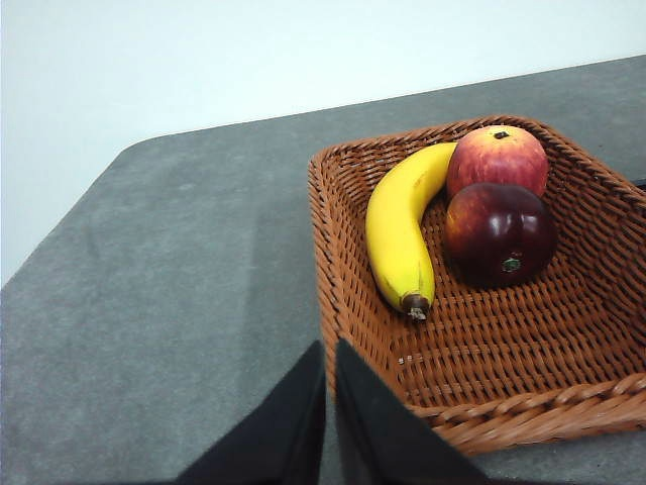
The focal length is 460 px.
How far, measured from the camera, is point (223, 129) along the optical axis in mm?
702

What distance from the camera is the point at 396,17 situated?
2.131ft

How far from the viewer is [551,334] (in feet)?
0.853

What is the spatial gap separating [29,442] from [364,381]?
0.831ft

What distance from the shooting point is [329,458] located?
223 millimetres

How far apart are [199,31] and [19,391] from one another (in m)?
0.521

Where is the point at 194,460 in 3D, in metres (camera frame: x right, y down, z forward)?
(-0.069, 0.110, 0.234)

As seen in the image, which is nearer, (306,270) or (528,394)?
(528,394)

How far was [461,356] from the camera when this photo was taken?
258 millimetres

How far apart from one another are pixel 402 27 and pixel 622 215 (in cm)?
48.7

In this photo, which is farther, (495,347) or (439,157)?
(439,157)

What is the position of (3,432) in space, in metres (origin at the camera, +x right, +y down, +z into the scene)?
(-0.190, 0.111, 0.266)

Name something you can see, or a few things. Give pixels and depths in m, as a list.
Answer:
- red apple [497,158]: 0.311 m
- wicker basket [485,414]: 0.168 m
- yellow banana [399,232]: 0.291 m
- dark purple round fruit [500,235]: 0.268 m

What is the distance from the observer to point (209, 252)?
40.1 cm

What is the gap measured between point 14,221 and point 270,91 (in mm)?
473

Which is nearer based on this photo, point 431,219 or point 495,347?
point 495,347

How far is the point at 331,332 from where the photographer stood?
0.212 m

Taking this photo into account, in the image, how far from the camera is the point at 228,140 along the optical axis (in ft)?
2.139
